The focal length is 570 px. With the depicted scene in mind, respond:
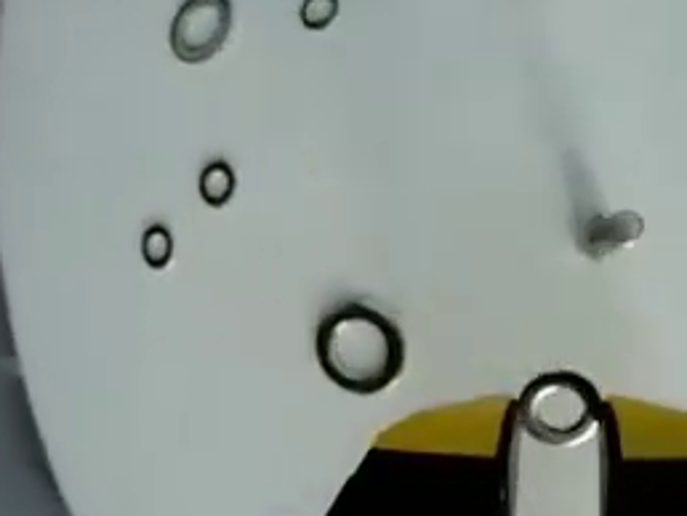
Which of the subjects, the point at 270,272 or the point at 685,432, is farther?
the point at 270,272

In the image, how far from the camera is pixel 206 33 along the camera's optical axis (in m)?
0.242

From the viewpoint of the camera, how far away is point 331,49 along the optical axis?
0.222 meters

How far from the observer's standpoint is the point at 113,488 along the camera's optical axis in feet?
0.844

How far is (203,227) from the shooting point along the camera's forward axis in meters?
0.238

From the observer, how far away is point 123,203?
0.832ft

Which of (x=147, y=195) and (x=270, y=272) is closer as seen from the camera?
(x=270, y=272)

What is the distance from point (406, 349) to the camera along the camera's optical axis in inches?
8.25

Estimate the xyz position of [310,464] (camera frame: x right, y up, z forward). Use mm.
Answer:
(-18, -84, 222)

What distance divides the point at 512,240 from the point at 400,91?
0.072 metres

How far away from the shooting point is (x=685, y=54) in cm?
17.7

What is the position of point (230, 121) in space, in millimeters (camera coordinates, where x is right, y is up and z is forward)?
(-51, 56, 236)

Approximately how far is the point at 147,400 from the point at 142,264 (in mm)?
61

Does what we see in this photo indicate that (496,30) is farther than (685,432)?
Yes

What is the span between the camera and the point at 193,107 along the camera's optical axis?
0.243 metres

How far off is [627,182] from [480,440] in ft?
0.448

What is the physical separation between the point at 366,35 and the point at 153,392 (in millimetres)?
182
